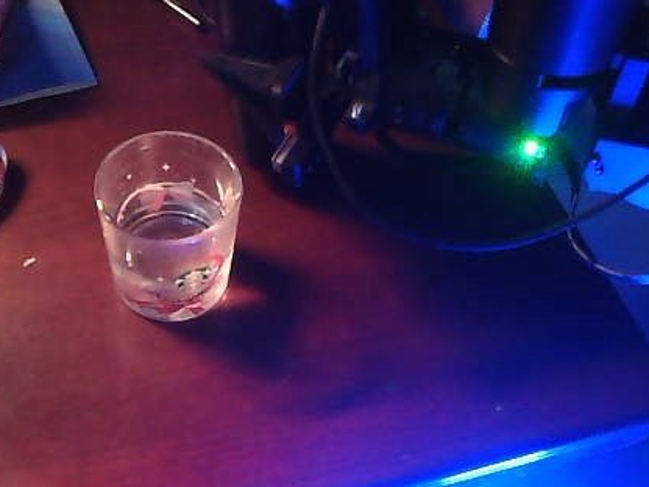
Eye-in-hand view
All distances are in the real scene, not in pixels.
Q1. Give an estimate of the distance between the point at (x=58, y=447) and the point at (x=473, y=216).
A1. 31.5 cm

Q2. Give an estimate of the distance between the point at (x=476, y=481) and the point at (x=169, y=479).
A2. 17.7 cm

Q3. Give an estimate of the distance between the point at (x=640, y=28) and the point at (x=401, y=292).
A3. 20.5 cm

